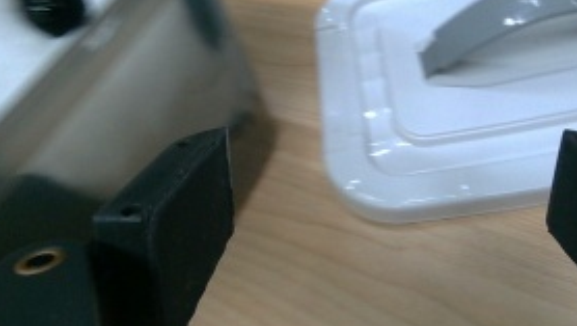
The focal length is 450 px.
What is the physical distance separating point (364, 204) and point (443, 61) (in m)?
0.084

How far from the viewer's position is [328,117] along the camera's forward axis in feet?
0.787

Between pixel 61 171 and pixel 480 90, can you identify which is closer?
pixel 61 171

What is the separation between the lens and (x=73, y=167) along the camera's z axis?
0.149 m

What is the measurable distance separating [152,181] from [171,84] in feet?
0.327

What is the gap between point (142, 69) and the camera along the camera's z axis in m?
0.157

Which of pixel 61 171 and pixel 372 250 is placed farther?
pixel 372 250

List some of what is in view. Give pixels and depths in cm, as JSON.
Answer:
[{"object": "lid", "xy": [551, 65], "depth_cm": 21.1}]

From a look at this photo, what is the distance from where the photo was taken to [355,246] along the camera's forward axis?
20.8cm

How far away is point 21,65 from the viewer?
0.152m

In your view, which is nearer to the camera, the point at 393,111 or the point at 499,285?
the point at 499,285

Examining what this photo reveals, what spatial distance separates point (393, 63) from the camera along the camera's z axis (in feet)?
0.807

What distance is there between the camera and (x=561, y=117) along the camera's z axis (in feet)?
0.646

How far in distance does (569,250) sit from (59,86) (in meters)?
0.127

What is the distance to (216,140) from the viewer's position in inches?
3.69

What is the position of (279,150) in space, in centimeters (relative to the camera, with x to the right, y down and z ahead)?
(-0.4, -0.7, 25.1)

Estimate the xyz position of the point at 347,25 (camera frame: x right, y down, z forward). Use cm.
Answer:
(3.7, -8.4, 27.1)

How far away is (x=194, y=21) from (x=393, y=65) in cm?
12.0
